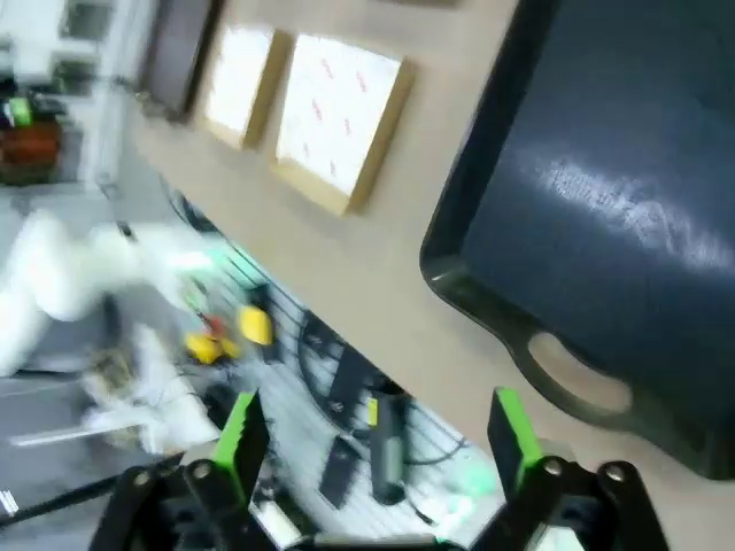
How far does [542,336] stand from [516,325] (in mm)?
21

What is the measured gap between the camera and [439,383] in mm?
346

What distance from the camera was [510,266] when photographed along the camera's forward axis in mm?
287

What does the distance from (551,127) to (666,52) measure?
0.336 feet

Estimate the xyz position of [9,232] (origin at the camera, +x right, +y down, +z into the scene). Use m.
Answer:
(-3.319, -0.486, 2.802)

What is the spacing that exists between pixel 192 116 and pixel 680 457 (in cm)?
72.4

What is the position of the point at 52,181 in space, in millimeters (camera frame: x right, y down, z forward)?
(-2798, -912, 2856)

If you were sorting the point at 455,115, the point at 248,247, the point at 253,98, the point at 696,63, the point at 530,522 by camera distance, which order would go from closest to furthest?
the point at 530,522 < the point at 696,63 < the point at 455,115 < the point at 253,98 < the point at 248,247

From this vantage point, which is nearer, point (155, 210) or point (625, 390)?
point (625, 390)

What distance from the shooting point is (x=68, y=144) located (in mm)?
2891

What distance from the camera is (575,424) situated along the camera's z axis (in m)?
0.27

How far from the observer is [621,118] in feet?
0.72

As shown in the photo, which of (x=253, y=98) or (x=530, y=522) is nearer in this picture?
(x=530, y=522)

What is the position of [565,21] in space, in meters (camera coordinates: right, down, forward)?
(0.139, -0.186, 0.228)

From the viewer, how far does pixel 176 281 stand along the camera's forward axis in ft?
2.68

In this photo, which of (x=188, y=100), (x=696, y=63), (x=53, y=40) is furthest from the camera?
(x=53, y=40)

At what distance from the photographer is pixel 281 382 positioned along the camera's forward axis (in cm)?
75.6

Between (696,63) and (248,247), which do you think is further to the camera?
(248,247)

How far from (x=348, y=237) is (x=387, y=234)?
0.156 feet

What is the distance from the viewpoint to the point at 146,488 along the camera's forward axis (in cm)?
8.4

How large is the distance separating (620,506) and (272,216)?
451 mm

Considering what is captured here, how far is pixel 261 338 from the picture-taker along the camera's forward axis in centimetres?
72.7

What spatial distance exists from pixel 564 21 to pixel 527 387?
0.27 metres
